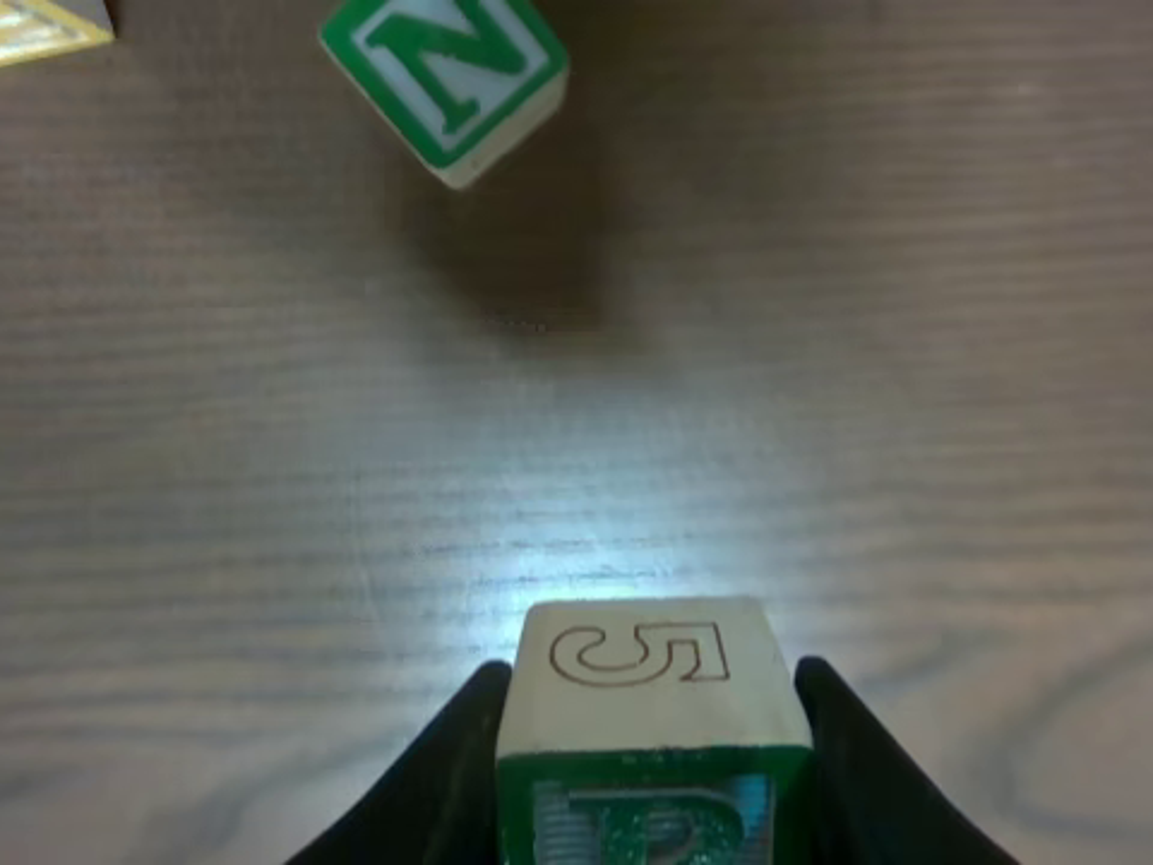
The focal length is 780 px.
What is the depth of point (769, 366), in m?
0.172
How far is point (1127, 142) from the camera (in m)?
0.171
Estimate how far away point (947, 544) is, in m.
0.187
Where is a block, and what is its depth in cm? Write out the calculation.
Location: (652, 746)
Edges: (500, 731), (808, 731)
Size in pixels = 808 - 500 = 308 px
Physical size: about 3.0 cm
Distance = focal length * physical size / size in pixels = 780 * 3.0 / 308 = 7.6 cm
